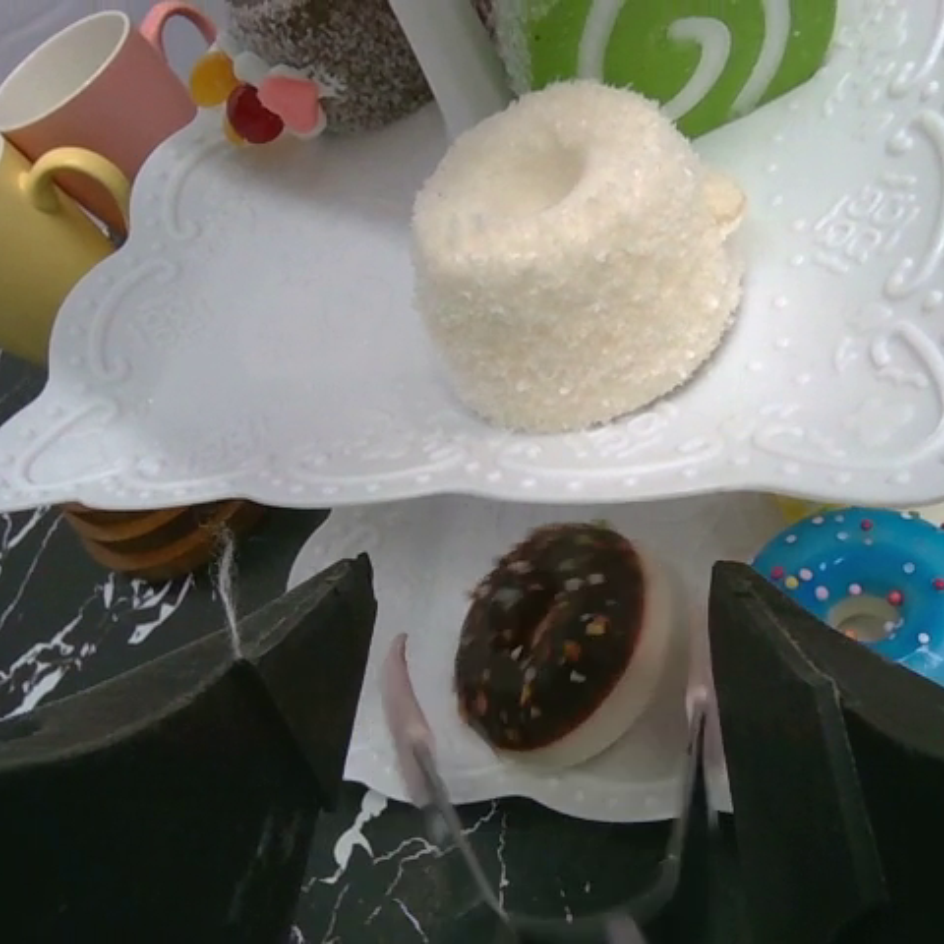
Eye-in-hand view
To set a cup down right next to the blue doughnut, which side of the image should it go on, left or right?
right
If pixel rows were numbered from the bottom of the photo upward, which of the green toy cookie or the blue doughnut would sit on a higher-numbered row?
the green toy cookie
If the blue doughnut should be pushed away from the green toy cookie, do the fingers go on its right or left side in the camera image?
left
With only the camera's flash lighting them and equally reflective surfaces, which should I tell someone will look brighter, the green toy cookie or the blue doughnut?
the green toy cookie
Which would a lidar pulse from the camera bounce back from later: the green toy cookie or the blue doughnut?
the blue doughnut
